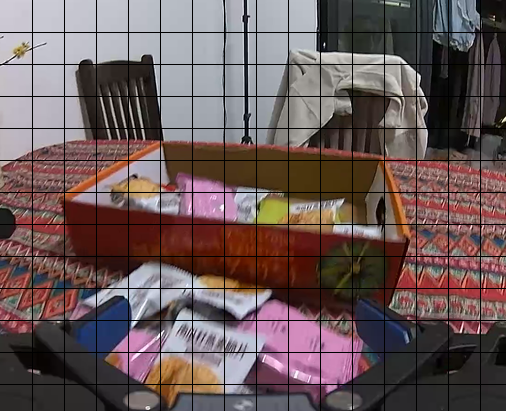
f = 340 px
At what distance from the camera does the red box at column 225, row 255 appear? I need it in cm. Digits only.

28

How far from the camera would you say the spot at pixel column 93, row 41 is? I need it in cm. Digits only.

91

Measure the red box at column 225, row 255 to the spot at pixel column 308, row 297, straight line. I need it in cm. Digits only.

8

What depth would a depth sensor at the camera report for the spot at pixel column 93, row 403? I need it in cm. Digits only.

5

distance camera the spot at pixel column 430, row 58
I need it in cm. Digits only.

168

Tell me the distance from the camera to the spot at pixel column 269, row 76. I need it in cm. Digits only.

183

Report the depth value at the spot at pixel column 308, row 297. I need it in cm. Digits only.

28

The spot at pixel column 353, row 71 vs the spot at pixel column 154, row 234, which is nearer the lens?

spot at pixel column 154, row 234

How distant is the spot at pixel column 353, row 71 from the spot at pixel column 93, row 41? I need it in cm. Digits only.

88

